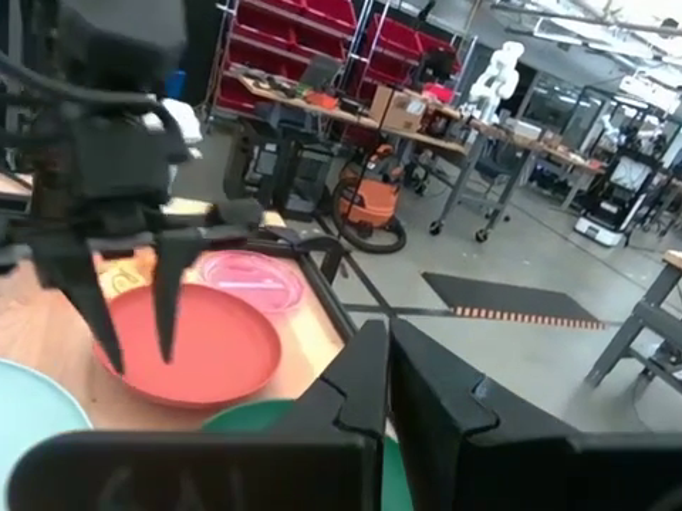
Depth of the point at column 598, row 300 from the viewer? Looks like 12.7 ft.
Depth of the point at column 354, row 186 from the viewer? Looks like 10.5 ft.
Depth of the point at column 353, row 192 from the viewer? Looks like 10.5 ft.
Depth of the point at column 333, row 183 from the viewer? Looks like 11.1 ft.
